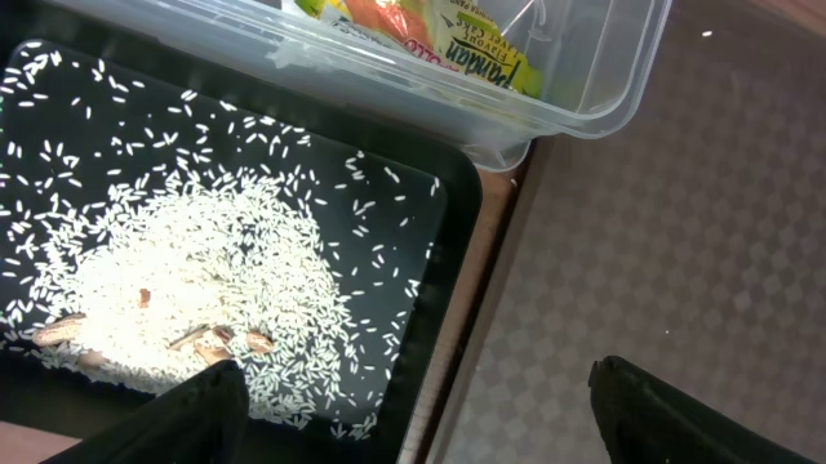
- How far to go forward till I'm level with the black tray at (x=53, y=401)?
- About 8.4 cm.
- Estimate the sideways and vertical offset of the black tray from the gripper's line of sight.
- Left by 18.9 cm and down by 10.2 cm.
